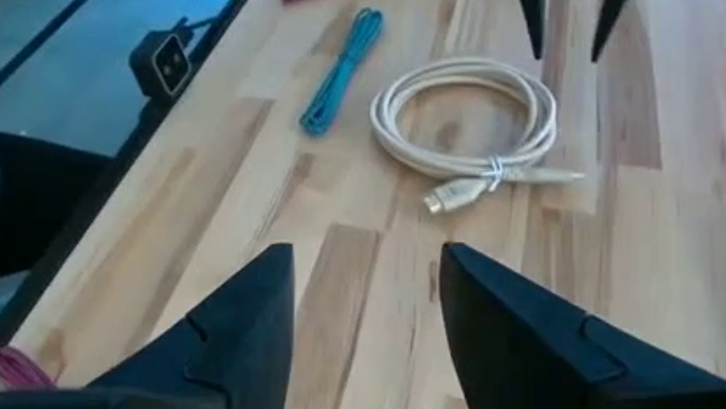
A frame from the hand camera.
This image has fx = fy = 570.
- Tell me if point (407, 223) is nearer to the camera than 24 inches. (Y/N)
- Y
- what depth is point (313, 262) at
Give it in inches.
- 15.4 inches
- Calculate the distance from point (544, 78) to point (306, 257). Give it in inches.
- 10.2 inches
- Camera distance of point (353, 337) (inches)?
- 14.0 inches
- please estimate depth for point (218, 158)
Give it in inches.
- 18.2 inches
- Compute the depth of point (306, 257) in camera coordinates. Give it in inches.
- 15.6 inches
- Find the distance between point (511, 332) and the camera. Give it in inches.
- 3.0 inches
